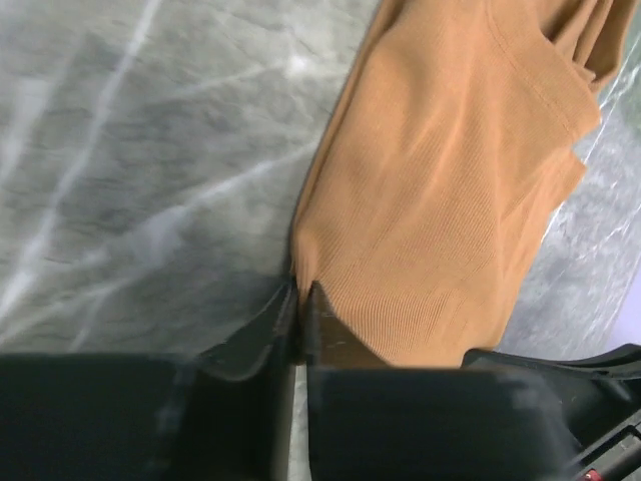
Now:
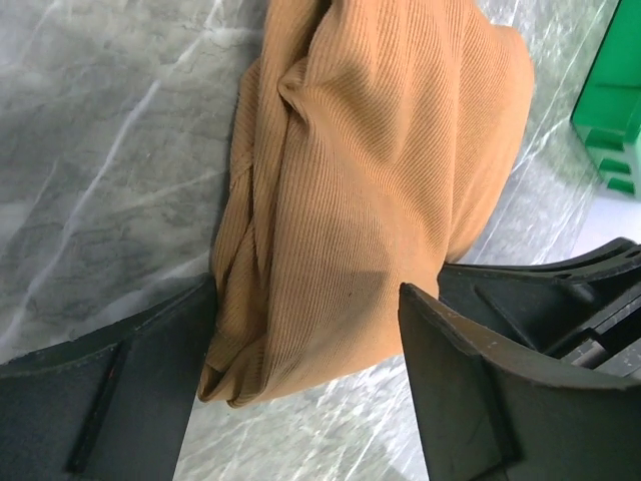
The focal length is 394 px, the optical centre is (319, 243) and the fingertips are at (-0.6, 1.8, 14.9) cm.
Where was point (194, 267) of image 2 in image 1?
[242, 184]
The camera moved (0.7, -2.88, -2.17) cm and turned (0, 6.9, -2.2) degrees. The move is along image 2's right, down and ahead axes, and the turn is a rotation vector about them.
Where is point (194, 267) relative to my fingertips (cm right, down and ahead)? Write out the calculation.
In image 1: (242, 184)
Lens distortion: small
With the camera's turn undone = (242, 184) rotated by (0, -6.9, 2.2) degrees = (194, 178)
Shift in y = 178 - 267 = -89 px
Pixels from centre = 178 - 243 = -65 px
Depth = (focal length * move down - pixels from centre * move ahead) / shift = (394 * (-2.88) - (-65) * (-2.17)) / (-89) = (-1134.72 - 141.05) / (-89) = -1275.77 / (-89) = 14.3 cm
Right of the camera = (x - centre x) * depth / focal length = (194 - 319) * 14.3 / 394 = -4.5 cm
Down from the camera = (y - centre y) * depth / focal length = (267 - 243) * 14.3 / 394 = 0.9 cm
Offset = (right, down, depth) - fingertips = (-4.5, 0.9, 14.3) - (-0.6, 1.8, 14.9) = (-3.9, -0.9, -0.6) cm
Would closing now pinch that exact spot? maybe
